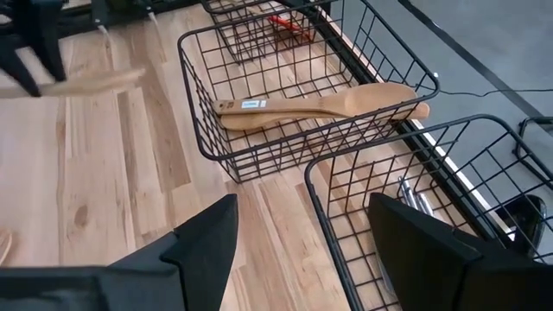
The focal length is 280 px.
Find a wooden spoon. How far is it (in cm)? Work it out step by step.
Pixel: (367, 98)
Edges: (231, 114), (416, 94)
Span in the image = √((416 - 231)² + (114 - 94)²) = 186 px
Actual span ≈ 26.7 cm
Depth = focal length × actual span / span in the image = 280 × 26.7 / 186 = 40.2 cm
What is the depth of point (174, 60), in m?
0.542
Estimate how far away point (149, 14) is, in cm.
60.6
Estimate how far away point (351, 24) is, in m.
2.016
